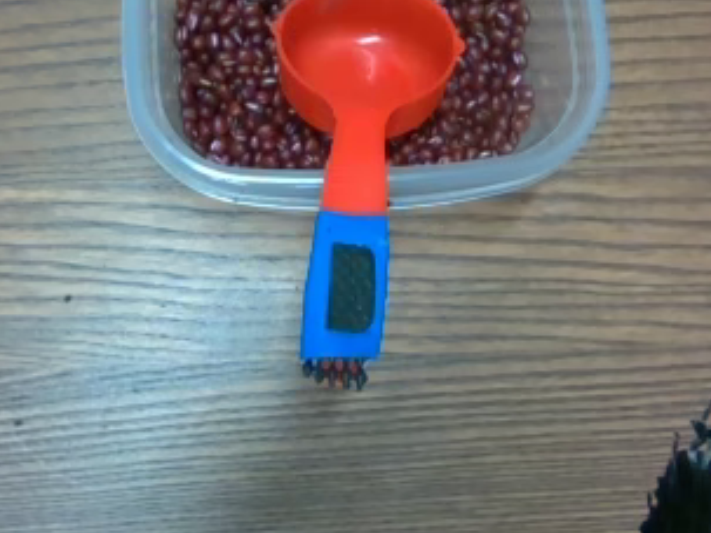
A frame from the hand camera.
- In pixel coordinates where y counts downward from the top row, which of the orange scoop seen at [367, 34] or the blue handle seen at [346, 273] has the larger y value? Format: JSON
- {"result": "the blue handle"}
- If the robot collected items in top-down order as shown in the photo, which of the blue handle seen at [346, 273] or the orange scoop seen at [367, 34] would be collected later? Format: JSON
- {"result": "the blue handle"}
